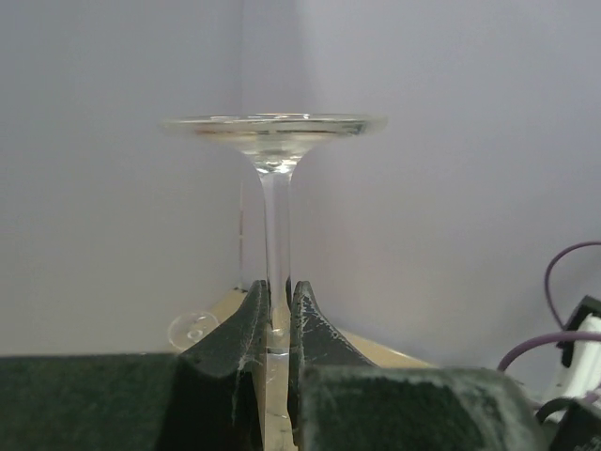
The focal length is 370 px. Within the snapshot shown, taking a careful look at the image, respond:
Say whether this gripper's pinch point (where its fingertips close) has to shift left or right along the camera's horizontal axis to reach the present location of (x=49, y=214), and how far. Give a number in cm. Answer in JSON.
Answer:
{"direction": "left", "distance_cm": 38.9}

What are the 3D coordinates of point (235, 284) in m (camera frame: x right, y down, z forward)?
(-0.221, 0.175, 1.156)

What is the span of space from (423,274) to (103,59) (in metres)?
0.778

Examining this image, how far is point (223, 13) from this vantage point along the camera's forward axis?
77.0cm

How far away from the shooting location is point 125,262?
2.385 feet

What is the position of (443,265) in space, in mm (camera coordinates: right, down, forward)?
(324, 86, 854)

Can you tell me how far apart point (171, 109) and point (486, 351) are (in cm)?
91.1

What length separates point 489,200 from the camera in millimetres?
753

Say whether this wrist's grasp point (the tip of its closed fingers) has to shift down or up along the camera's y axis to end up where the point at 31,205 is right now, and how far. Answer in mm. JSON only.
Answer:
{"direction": "up", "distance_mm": 59}

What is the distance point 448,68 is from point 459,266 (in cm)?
42.7

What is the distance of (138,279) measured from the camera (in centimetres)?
77.2

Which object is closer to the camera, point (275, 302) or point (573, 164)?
point (275, 302)

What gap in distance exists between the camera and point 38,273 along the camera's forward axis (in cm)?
56.9

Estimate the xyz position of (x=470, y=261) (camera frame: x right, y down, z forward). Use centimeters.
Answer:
(37.2, 7.4, 82.1)

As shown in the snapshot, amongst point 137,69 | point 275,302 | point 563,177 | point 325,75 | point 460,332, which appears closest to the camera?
point 275,302

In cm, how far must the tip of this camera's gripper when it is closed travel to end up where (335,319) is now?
94.8

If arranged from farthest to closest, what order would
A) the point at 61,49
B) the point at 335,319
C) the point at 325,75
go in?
the point at 335,319 > the point at 325,75 > the point at 61,49

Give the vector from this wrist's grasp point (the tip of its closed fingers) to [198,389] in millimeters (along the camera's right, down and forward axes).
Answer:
(-4, -6, -106)

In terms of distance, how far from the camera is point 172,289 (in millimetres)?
886

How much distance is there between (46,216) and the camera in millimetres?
557

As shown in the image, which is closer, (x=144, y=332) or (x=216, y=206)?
(x=144, y=332)

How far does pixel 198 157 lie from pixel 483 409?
2.870 ft

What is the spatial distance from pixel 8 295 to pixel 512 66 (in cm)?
90.6

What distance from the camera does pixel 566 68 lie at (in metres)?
0.615

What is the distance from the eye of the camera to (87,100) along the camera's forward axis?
0.554 meters

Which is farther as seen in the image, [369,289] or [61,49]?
[369,289]

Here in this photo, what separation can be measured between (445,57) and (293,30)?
0.328 meters
